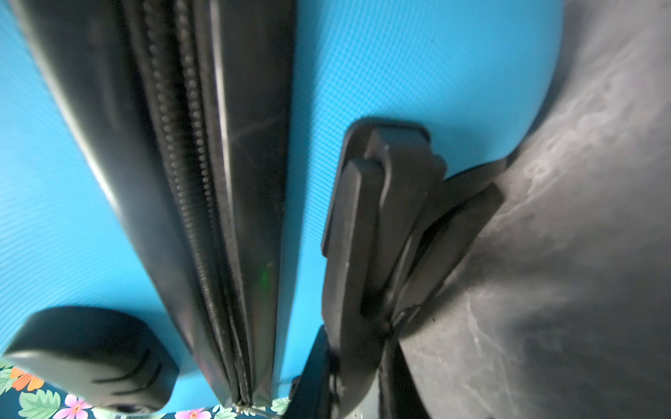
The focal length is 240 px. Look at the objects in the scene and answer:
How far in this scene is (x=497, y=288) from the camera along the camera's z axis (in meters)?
0.097

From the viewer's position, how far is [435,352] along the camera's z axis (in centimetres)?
13.0

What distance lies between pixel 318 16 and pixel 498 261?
10.2cm

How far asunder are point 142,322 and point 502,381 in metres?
0.136

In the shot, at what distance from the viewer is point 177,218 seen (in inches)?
2.37

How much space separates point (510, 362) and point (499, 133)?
0.081 meters

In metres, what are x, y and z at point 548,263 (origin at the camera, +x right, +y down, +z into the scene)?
(0.066, 0.019, 0.079)

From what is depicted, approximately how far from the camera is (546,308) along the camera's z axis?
78 mm

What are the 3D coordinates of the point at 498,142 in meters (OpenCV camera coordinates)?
(0.042, -0.016, 0.067)

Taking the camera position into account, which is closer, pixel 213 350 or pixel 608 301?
pixel 608 301

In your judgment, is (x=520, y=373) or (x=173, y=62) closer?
(x=173, y=62)

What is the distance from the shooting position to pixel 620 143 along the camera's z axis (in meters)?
0.063

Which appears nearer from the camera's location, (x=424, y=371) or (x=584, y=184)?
(x=584, y=184)

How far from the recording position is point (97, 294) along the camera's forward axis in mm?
72

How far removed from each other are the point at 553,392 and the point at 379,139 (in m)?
0.093

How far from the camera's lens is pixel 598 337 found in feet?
0.212

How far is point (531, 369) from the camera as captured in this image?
81 millimetres

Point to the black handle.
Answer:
(374, 217)
